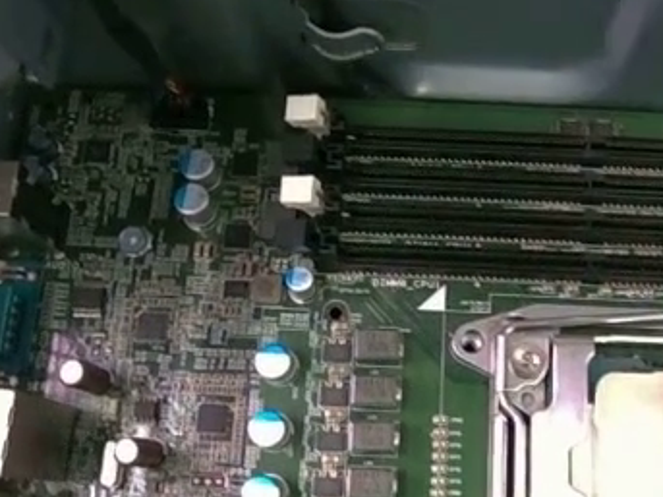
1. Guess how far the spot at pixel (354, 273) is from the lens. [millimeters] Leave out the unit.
184
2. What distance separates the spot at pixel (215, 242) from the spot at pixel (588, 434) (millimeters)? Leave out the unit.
98
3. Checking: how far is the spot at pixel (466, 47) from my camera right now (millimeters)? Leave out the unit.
183
